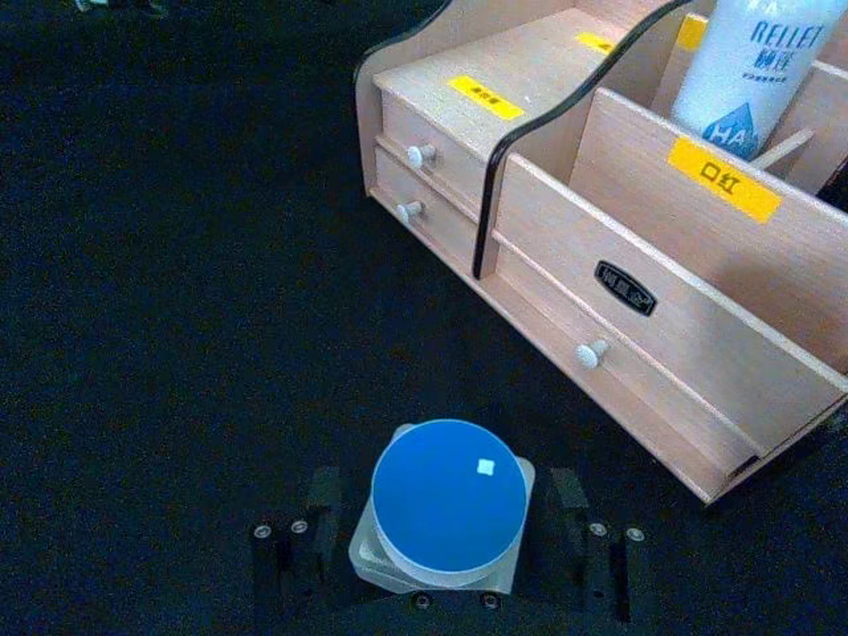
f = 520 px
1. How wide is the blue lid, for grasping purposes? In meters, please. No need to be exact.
About 0.05 m.
